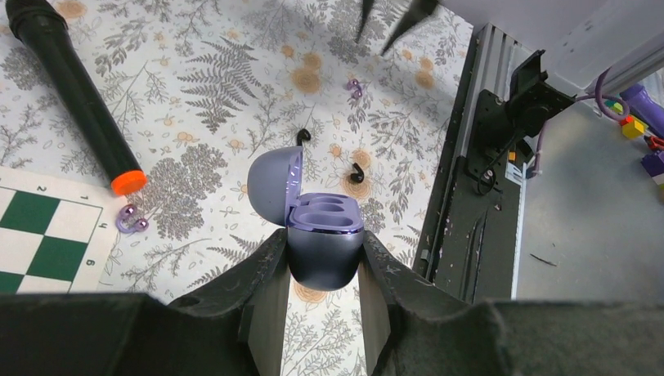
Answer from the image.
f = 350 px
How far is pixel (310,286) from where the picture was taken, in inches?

4.9 inches

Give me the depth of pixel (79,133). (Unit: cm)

37.0 centimetres

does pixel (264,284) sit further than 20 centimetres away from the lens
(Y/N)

N

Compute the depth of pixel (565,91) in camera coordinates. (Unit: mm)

459 millimetres

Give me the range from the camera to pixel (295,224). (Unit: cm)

12.0 centimetres

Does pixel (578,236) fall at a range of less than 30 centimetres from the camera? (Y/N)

N

